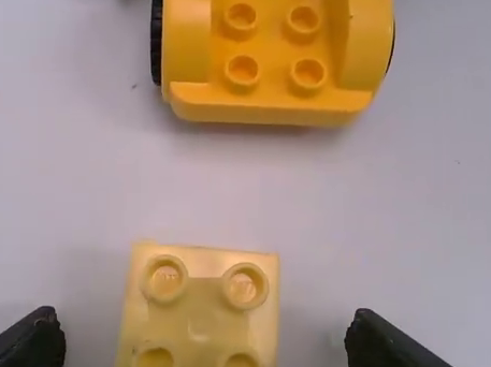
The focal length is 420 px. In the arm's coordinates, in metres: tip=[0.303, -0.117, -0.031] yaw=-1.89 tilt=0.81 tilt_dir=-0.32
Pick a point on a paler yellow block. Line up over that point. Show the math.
Paler yellow block: pixel (196, 358)
Spot straight below the gripper: (203, 332)
Gap right in the image ≈ -0.002 m
Gap up in the image ≈ -0.005 m
Image right, in the arm's axes = (cos(yaw), sin(yaw)) = (cos(-1.89), sin(-1.89)) = (-0.314, -0.949)
Image up, in the arm's axes = (-sin(yaw), cos(yaw)) = (0.949, -0.314)
Move = gap right × image right + gap up × image up = -0.002 × (-0.314, -0.949) + (-0.005) × (0.949, -0.314) = (-0.004, 0.003) m
New position = tip + move = (0.303, -0.117) + (-0.004, 0.003) = (0.299, -0.114) m
Distance to move = √((-0.004)² + 0.003²) = 0.005 m
Already lined up (within 0.02 m)? 0.005 < 0.02, so yes
